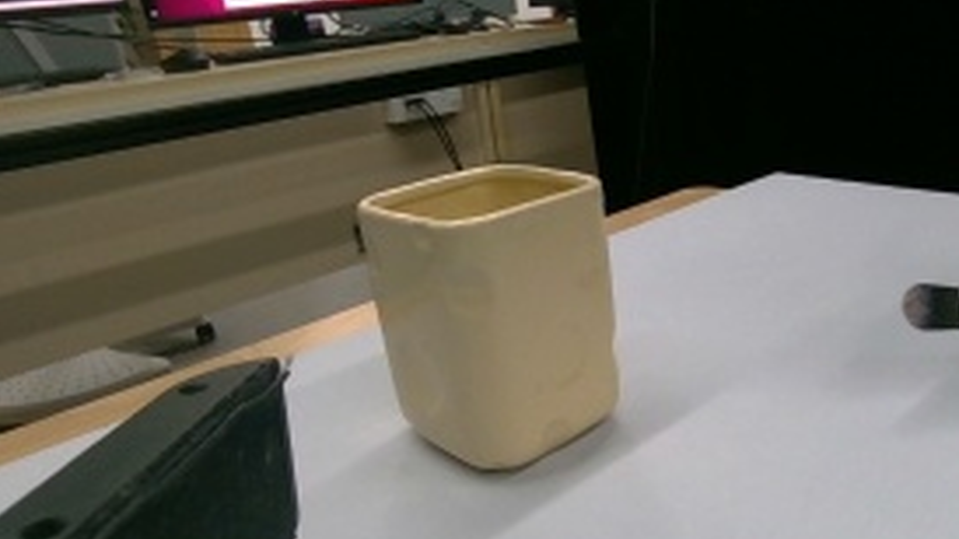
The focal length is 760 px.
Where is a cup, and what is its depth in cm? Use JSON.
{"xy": [484, 239], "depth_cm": 26.8}
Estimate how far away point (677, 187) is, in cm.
167.2
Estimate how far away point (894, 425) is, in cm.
31.9
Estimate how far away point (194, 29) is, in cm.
169.6
